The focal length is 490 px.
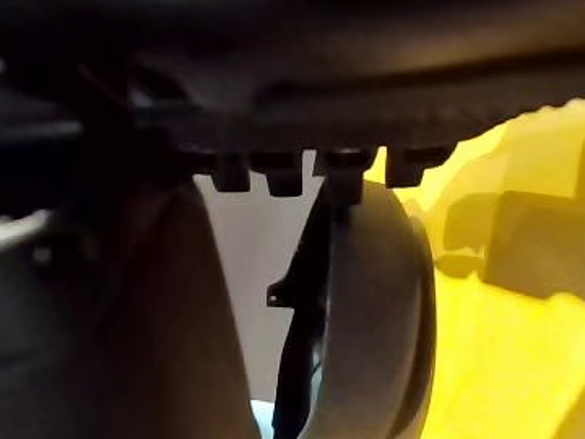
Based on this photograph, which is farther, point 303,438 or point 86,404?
point 303,438

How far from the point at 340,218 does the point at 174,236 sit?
9.2cm

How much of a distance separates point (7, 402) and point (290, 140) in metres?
0.044

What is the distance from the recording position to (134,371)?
2.21 inches

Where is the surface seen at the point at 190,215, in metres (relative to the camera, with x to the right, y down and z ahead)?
(-0.014, -0.001, 0.066)

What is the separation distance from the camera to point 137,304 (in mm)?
56

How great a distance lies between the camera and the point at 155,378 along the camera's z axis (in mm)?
59

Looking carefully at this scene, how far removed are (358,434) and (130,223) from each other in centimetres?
12.2

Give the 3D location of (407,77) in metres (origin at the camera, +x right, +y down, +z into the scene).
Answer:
(0.013, -0.016, 0.056)

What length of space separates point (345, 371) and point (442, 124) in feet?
0.314

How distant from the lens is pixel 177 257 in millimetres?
63

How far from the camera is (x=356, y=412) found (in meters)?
0.147

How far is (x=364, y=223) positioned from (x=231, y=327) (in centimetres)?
8.2

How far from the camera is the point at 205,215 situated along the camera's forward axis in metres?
0.070

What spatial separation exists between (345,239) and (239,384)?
0.078m

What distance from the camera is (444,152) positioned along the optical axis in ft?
0.305

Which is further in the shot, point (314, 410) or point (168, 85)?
point (314, 410)

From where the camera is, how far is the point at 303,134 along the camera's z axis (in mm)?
62

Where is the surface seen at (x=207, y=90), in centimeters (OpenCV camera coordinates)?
(-0.9, -1.4, 5.3)

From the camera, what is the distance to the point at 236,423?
76 mm

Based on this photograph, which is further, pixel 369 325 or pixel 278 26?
pixel 369 325
